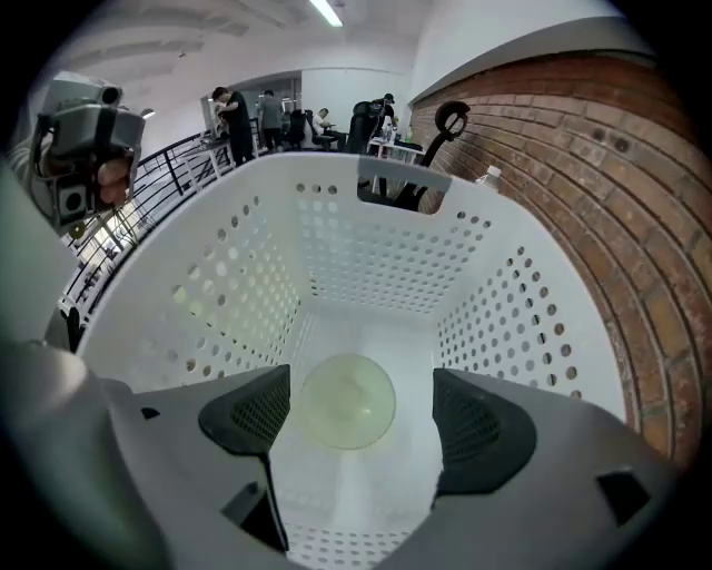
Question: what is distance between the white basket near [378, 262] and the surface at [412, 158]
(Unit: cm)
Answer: 192.5 centimeters

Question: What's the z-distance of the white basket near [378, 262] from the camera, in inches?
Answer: 7.7 inches

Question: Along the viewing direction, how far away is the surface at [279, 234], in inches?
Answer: 6.4 inches

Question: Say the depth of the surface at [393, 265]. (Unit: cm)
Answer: 19.7 centimeters

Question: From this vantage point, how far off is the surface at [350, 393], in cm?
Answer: 19.9 centimeters

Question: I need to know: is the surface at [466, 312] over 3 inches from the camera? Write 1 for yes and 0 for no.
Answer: 1

